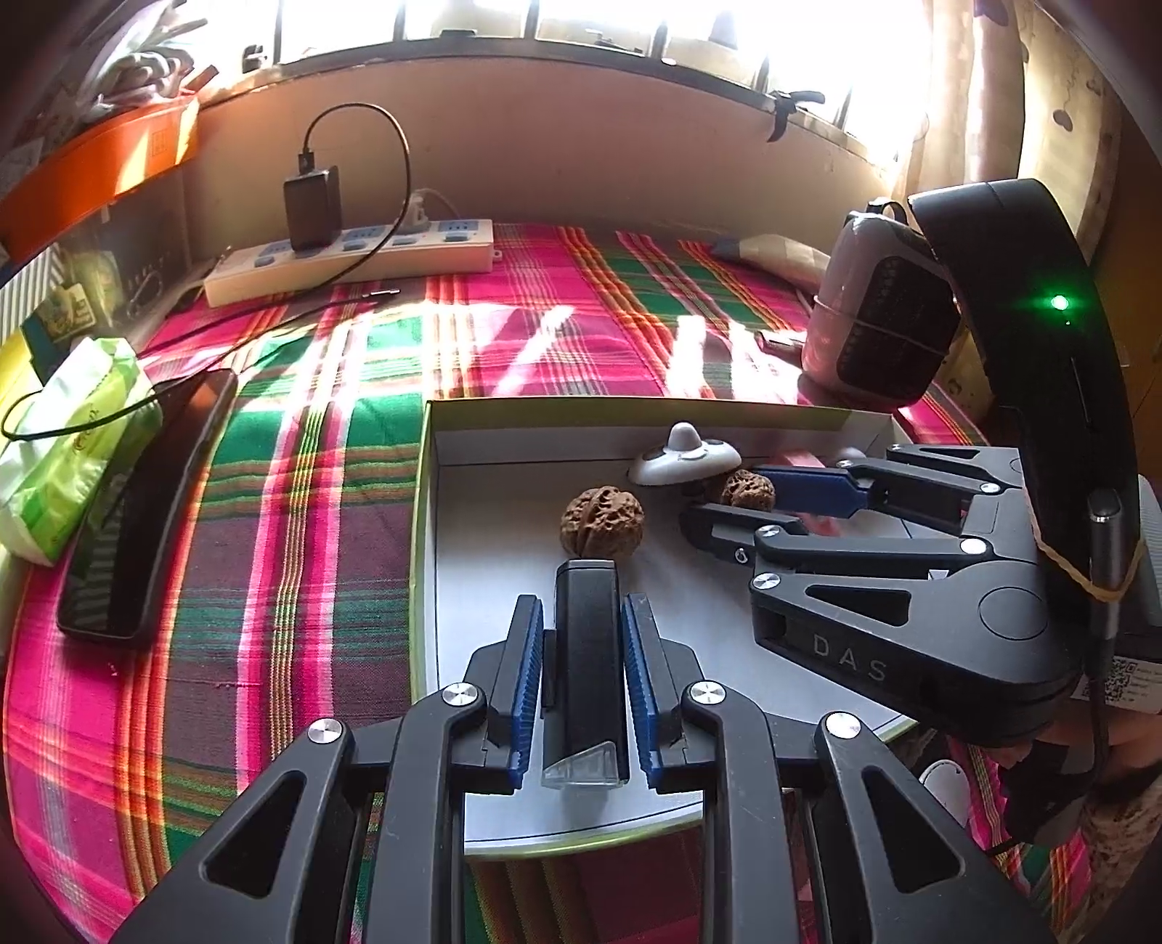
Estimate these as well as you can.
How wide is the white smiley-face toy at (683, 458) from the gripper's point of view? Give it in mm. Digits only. 23
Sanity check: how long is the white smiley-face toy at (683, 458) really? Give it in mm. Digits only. 38
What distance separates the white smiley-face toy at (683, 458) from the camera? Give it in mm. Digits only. 162
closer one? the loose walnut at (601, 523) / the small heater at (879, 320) loose walnut
